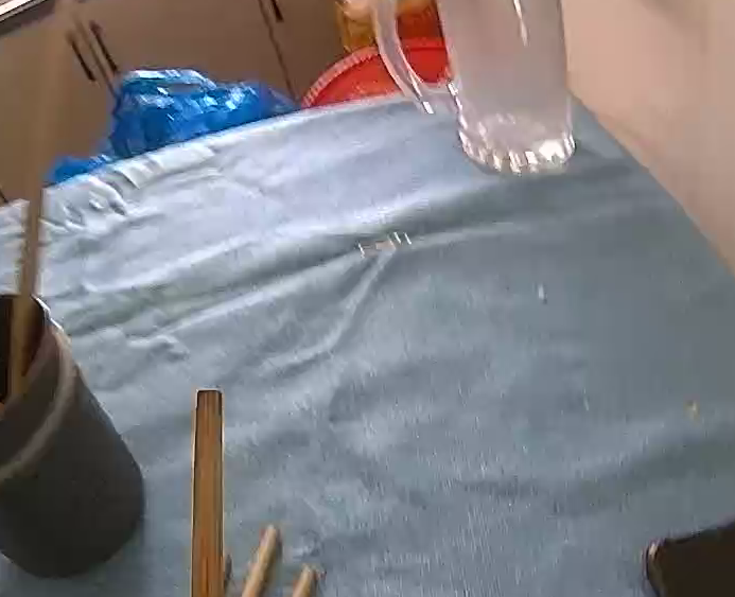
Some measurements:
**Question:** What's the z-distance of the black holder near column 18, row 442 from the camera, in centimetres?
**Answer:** 19 cm

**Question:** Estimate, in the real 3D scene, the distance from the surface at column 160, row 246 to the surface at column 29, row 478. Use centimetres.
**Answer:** 24 cm

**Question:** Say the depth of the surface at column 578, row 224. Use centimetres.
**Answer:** 37 cm

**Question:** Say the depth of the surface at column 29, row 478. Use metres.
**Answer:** 0.20 m

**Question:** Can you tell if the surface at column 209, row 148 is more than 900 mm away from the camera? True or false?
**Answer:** false

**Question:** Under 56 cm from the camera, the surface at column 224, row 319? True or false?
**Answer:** true

